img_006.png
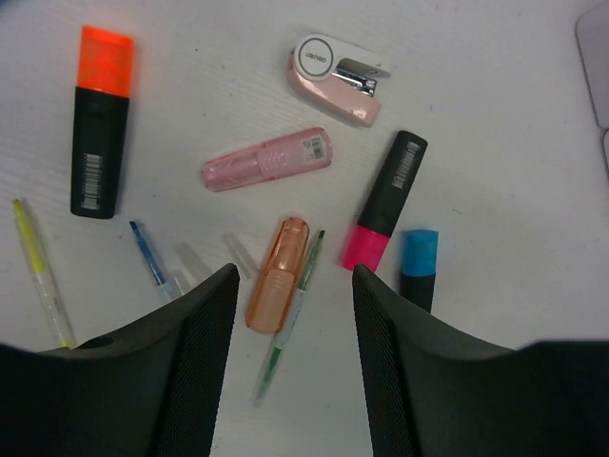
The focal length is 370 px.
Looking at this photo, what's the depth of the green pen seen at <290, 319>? Looking through the camera, the green pen seen at <290, 319> is about 0.276 meters away.
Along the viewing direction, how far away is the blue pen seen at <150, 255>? The camera sees the blue pen seen at <150, 255> at a depth of 0.240 meters.
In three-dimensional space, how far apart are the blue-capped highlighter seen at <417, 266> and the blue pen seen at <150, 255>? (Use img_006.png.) As the crow flies, the blue-capped highlighter seen at <417, 266> to the blue pen seen at <150, 255> is 0.187 meters.
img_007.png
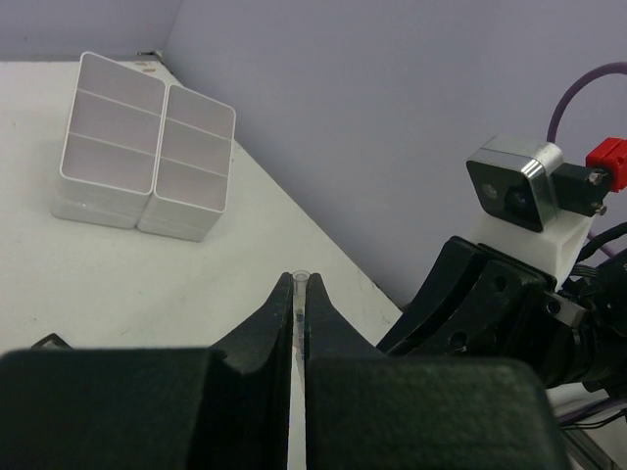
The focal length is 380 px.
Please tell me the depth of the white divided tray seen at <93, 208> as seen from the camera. The z-distance from the camera to the white divided tray seen at <93, 208> is 0.440 meters.
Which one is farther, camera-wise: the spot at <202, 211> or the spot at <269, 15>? Comparing how far the spot at <202, 211> and the spot at <269, 15> are from the camera, the farther is the spot at <269, 15>.
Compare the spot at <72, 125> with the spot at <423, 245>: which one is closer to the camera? When the spot at <72, 125> and the spot at <423, 245> are compared by distance to the camera, the closer is the spot at <72, 125>.
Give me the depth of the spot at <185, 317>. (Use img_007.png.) The range from the camera to the spot at <185, 317> is 0.459 meters.
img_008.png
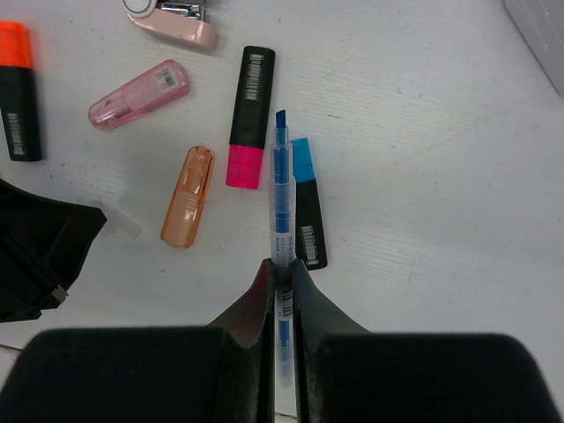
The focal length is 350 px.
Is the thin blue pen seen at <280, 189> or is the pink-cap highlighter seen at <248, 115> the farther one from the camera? From the camera's viewpoint, the farther of the thin blue pen seen at <280, 189> and the pink-cap highlighter seen at <248, 115> is the pink-cap highlighter.
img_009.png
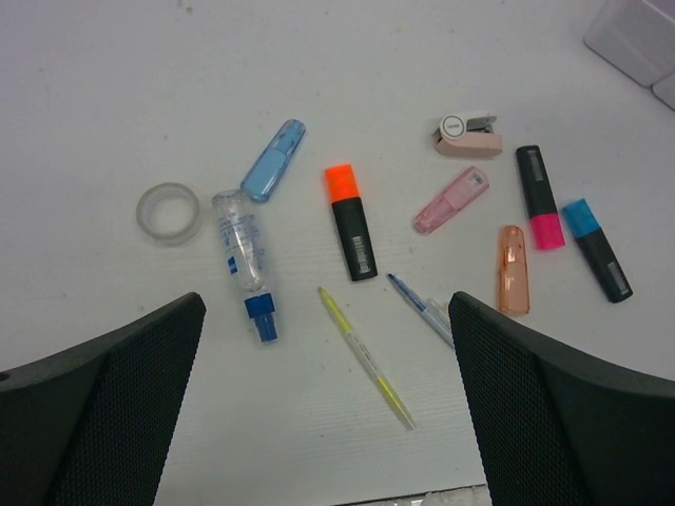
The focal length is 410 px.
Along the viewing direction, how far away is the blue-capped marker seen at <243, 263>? The camera is separated from the blue-capped marker seen at <243, 263> by 0.332 meters.
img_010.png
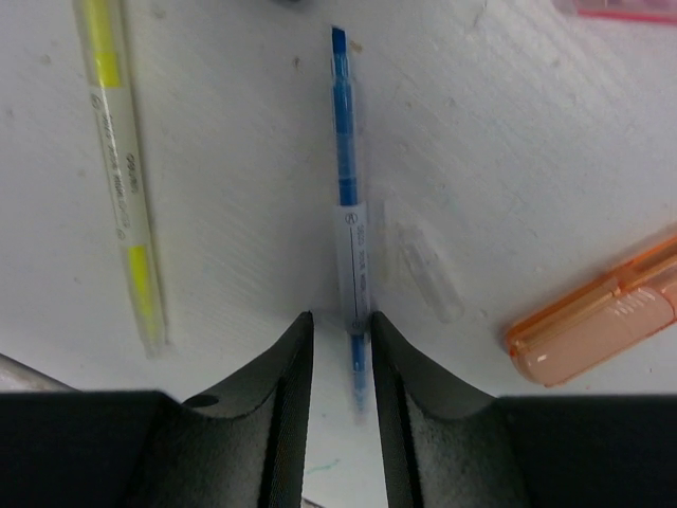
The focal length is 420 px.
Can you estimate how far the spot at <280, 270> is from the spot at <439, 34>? The direct distance between the spot at <439, 34> and the spot at <280, 270> works out to 0.085 meters.
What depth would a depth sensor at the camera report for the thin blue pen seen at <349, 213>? The thin blue pen seen at <349, 213> is at a depth of 0.125 meters.
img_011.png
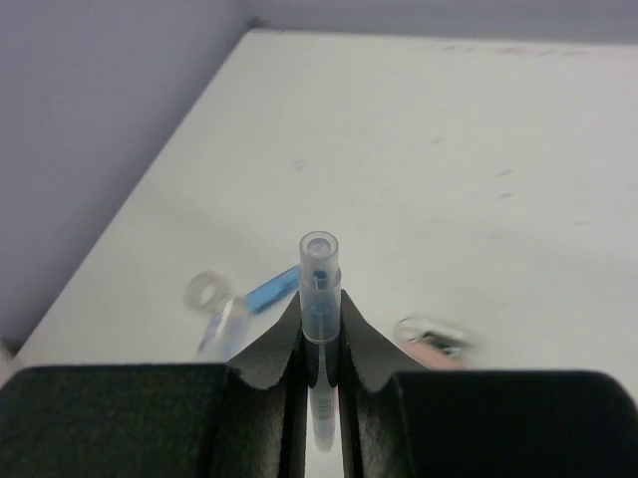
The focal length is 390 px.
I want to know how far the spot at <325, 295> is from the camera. Measured from the camera, the spot at <325, 295> is 0.101 meters away.
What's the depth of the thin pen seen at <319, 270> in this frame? From where the picture was taken, the thin pen seen at <319, 270> is about 0.096 meters away.
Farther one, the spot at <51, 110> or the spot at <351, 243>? Of the spot at <51, 110> and the spot at <351, 243>, the more remote from the camera is the spot at <51, 110>.
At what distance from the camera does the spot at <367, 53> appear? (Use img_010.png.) The spot at <367, 53> sits 0.104 meters from the camera.
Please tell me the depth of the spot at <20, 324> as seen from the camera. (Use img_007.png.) Judging by eye, the spot at <20, 324> is 0.357 meters from the camera.
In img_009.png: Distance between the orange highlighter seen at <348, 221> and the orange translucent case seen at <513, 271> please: In the real scene, the orange highlighter seen at <348, 221> and the orange translucent case seen at <513, 271> are separated by 0.160 meters, point to point.
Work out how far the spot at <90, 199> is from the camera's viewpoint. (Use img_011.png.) Looking through the camera, the spot at <90, 199> is about 0.690 meters away.
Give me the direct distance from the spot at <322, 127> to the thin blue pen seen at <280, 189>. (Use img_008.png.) Going straight from the spot at <322, 127> to the thin blue pen seen at <280, 189> covers 0.162 meters.
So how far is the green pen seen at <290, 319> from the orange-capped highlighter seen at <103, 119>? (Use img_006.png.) From the green pen seen at <290, 319> to the orange-capped highlighter seen at <103, 119> it is 0.178 meters.
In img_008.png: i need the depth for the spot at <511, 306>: Relative to the camera, the spot at <511, 306> sits at a depth of 0.289 meters.
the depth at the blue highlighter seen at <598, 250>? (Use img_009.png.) Measured from the camera, the blue highlighter seen at <598, 250> is 0.394 meters away.
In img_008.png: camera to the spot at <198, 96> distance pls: From where the picture was taken, the spot at <198, 96> is about 0.272 meters away.
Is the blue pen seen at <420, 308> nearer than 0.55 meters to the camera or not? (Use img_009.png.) Yes.
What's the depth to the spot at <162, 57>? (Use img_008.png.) The spot at <162, 57> is at a depth of 0.268 meters.
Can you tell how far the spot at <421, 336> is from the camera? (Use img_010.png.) Relative to the camera, the spot at <421, 336> sits at a depth of 0.154 meters.
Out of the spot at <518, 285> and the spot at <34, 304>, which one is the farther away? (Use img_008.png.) When the spot at <518, 285> and the spot at <34, 304> are compared by camera distance, the farther is the spot at <518, 285>.
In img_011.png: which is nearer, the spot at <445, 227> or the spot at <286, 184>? Between the spot at <445, 227> and the spot at <286, 184>, the lens is nearest to the spot at <445, 227>.
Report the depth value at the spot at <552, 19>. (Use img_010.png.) Looking through the camera, the spot at <552, 19> is about 0.097 meters away.
